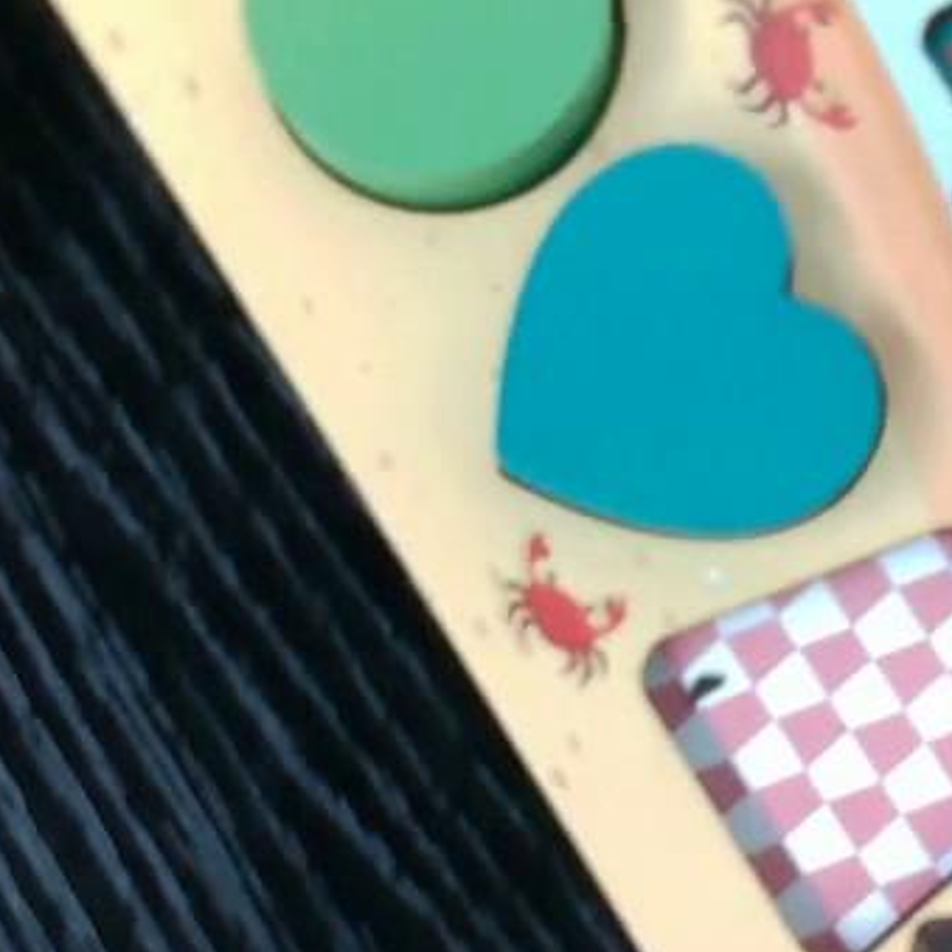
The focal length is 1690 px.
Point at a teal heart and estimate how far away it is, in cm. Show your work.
Position in the image: (681, 360)
Opposite edges: (524, 291), (886, 406)
Span in the image = √((886 − 524)² + (406 − 291)²) = 380 px
True span ≈ 3.6 cm
Depth = focal length × true span / span in the image = 1690 × 3.6 / 380 = 16.0 cm
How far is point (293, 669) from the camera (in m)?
0.164
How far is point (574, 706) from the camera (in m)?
0.161
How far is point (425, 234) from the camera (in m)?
0.166
